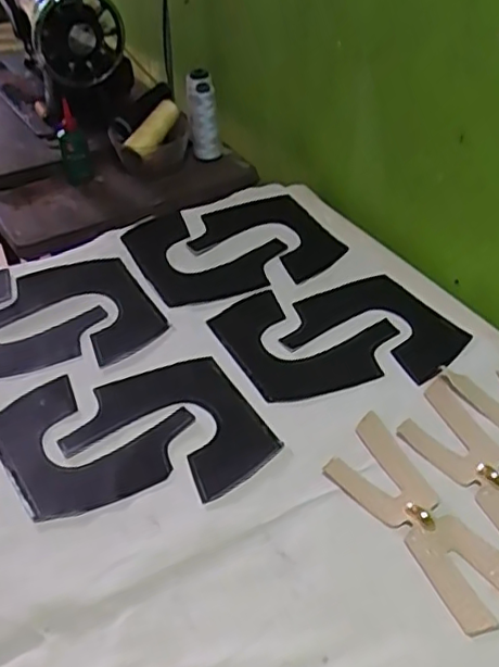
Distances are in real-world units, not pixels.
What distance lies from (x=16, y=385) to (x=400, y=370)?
411 mm

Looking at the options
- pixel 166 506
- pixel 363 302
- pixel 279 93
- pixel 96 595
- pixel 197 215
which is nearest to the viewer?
pixel 96 595

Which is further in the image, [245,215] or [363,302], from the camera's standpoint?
[245,215]

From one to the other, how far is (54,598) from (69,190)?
0.641 m

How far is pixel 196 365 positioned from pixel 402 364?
0.727 ft

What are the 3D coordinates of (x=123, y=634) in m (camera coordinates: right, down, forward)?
(-0.097, 0.232, 0.510)

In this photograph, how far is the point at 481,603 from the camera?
0.517 m

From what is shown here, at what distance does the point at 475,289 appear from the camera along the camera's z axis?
0.819m

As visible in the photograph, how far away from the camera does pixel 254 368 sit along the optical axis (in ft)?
2.372

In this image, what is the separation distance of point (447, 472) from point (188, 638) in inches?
10.76

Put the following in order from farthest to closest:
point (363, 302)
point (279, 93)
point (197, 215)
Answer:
point (279, 93)
point (197, 215)
point (363, 302)

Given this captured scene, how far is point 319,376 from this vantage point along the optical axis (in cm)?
71.4

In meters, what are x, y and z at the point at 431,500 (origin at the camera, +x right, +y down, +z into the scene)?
(0.160, 0.147, 0.587)

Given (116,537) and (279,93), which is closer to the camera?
(116,537)

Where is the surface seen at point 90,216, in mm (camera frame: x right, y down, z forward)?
(-239, -175, 1027)

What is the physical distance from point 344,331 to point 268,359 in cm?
9.5

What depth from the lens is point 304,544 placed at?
1.849ft

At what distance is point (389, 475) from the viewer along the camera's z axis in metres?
0.613

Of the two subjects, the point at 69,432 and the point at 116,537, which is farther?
the point at 69,432

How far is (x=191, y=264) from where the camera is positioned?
33.91 inches

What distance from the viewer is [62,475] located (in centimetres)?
63.4

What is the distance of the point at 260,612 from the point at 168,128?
742 mm

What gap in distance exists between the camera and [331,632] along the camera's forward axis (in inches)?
19.96
